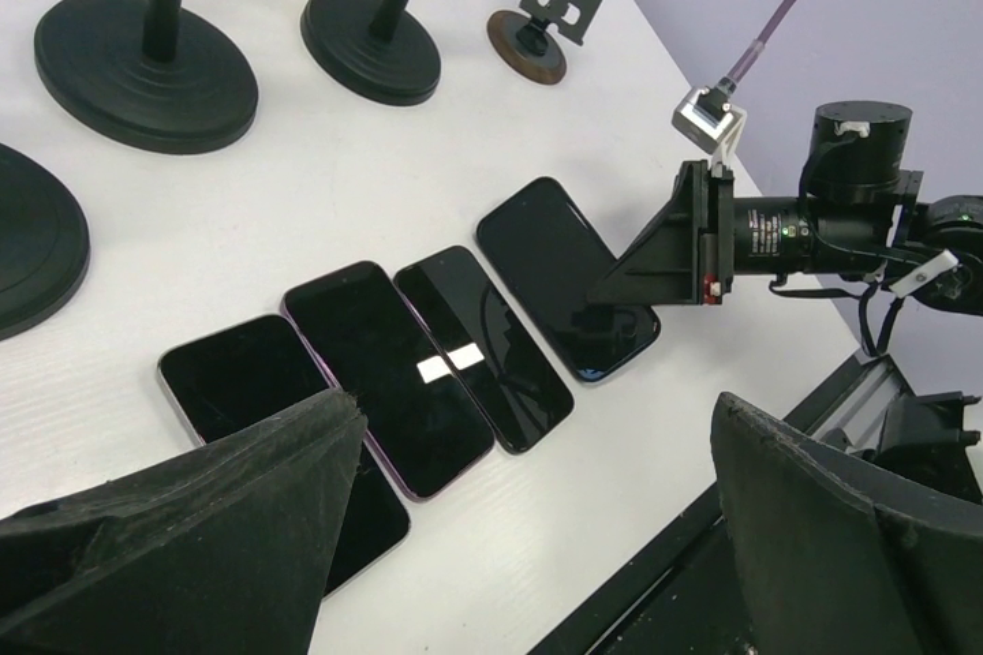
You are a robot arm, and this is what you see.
Operator question: is the phone stand @ (x=146, y=74) on the right of the gripper?
Answer:
no
Operator question: is the dark phone @ (x=352, y=317) on the right of the gripper?
Answer:
no
How much reach is still needed along the approach axis to get level with the phone stand @ (x=146, y=74)?
Answer:
approx. 24.9 centimetres
